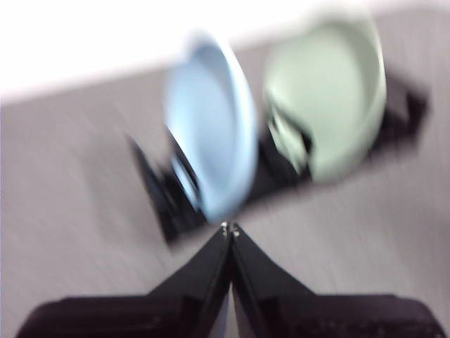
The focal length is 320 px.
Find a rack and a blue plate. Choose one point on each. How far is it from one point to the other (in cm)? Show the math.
Rack: pixel (408, 113), depth ≈ 45.3 cm
Blue plate: pixel (211, 127), depth ≈ 41.7 cm
Difference across the image ≈ 27.6 cm
Depth difference = 45.3 − 41.7 = 3.6 cm
Total distance = √(difference across the image² + depth difference²) = √(27.6² + 3.6²) = 27.8 cm
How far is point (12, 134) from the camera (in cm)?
61.7
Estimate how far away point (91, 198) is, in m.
0.470
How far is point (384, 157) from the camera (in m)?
0.491
